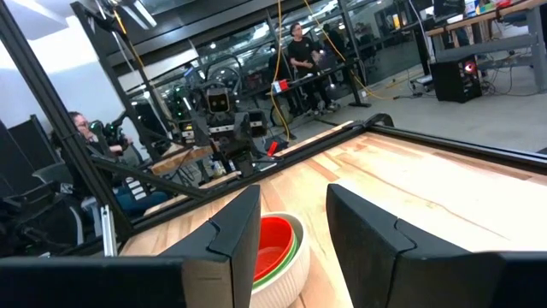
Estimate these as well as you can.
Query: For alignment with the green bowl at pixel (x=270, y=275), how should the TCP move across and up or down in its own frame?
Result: Left by 13 millimetres and down by 169 millimetres
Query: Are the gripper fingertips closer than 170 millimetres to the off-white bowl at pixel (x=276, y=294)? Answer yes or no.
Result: No
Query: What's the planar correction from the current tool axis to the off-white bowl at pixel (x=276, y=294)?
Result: Left by 7 millimetres and down by 186 millimetres
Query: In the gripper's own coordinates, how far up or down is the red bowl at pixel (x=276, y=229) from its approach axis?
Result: Down by 168 millimetres
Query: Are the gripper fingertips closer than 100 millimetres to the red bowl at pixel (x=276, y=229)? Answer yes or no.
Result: No
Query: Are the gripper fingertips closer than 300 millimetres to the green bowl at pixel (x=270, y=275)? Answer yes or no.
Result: Yes
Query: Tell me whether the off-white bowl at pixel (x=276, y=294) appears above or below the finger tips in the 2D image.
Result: Below
